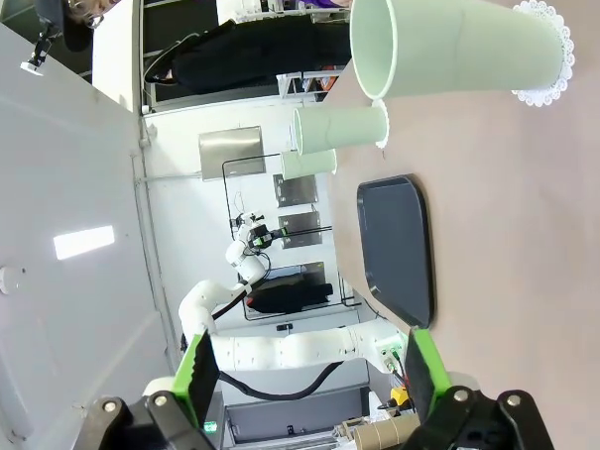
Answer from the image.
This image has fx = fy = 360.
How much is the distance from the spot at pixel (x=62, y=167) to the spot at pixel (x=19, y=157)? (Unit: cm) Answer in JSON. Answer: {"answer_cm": 60.9}
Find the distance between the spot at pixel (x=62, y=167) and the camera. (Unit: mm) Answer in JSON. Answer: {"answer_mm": 2486}
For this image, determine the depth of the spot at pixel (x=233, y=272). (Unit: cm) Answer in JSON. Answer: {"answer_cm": 444.5}
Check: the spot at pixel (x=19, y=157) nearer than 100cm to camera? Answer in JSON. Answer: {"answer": false}
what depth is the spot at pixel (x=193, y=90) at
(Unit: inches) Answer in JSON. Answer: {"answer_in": 97.8}
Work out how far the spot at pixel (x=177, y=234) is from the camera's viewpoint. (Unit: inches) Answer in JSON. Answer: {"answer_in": 173.4}
